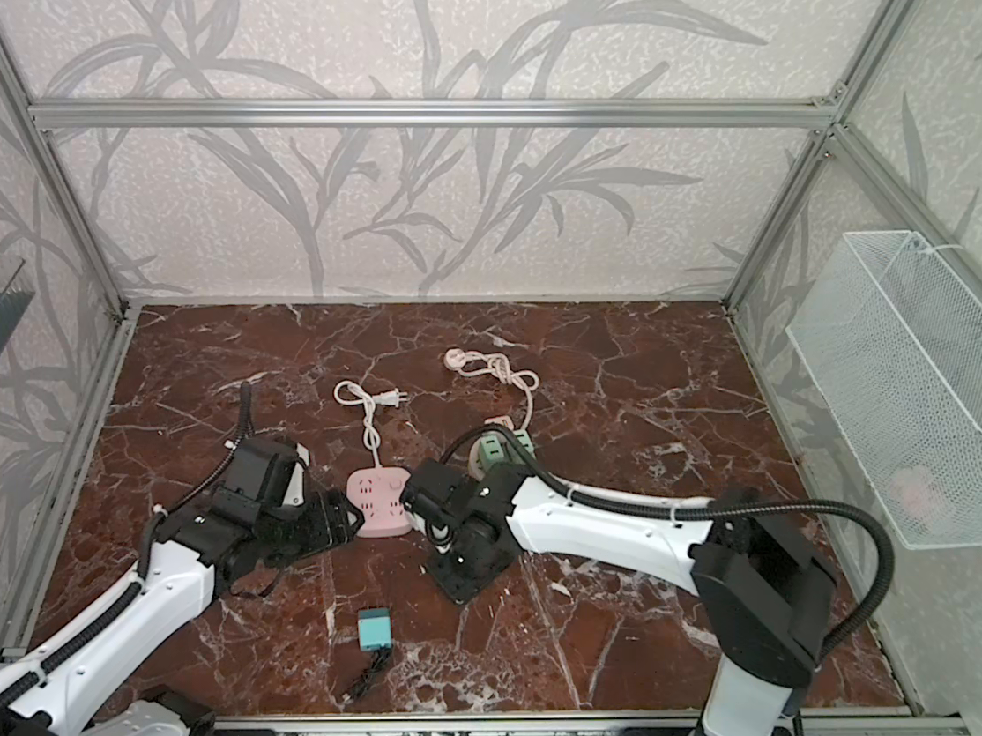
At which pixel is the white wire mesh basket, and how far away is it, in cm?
(973, 461), 62.6 cm
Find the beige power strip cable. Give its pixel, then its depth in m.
(465, 361), 1.126 m
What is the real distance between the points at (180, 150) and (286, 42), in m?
0.25
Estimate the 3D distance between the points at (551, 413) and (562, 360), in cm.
12.9
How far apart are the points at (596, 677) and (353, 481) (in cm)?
41.4
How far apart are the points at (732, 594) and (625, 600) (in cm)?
45.9
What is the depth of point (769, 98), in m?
0.97
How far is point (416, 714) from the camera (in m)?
0.80
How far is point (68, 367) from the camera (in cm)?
112.9
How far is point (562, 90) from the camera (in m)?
0.97
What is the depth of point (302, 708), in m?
0.80
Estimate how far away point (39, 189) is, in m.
1.03
